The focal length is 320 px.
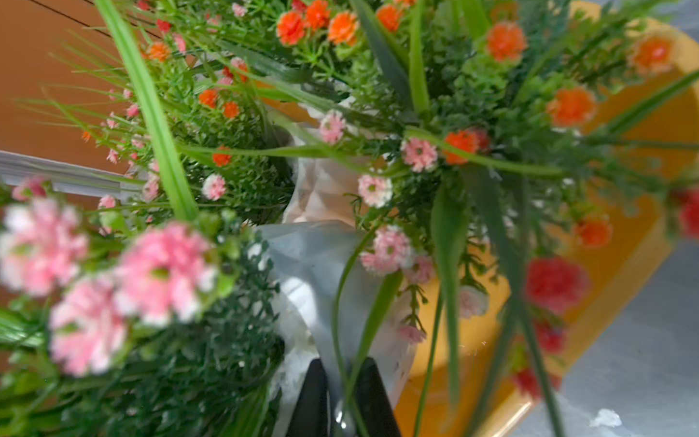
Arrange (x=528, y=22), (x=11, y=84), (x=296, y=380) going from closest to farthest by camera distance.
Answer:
(x=528, y=22) < (x=296, y=380) < (x=11, y=84)

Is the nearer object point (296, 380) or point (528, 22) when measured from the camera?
point (528, 22)

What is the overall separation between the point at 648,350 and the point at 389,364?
0.148 m

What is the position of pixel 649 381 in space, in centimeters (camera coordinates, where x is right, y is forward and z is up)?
(14.5, 16.7, -7.3)

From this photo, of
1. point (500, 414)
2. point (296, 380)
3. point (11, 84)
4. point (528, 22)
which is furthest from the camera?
point (11, 84)

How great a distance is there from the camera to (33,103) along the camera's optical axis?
54.5 centimetres

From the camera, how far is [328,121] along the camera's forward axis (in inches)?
3.93

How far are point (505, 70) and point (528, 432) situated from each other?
19.9cm

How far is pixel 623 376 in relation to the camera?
173mm

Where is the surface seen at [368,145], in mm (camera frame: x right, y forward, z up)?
(6, 106, 23)

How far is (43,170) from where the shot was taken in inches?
25.48

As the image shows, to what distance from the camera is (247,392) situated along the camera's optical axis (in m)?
0.090

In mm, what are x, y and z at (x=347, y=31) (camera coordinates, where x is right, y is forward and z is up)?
(-1, 89, 50)

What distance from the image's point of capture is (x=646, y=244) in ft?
0.385

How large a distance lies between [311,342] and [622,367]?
6.72 inches

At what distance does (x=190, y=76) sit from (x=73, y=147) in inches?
27.30

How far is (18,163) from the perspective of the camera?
0.617 meters

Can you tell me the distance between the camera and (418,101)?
0.092 metres

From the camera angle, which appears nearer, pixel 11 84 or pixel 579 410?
pixel 579 410

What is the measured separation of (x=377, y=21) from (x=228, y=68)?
0.101m

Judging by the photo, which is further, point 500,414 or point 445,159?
point 500,414

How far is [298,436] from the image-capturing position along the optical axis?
7.0 centimetres

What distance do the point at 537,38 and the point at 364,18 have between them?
0.146 ft
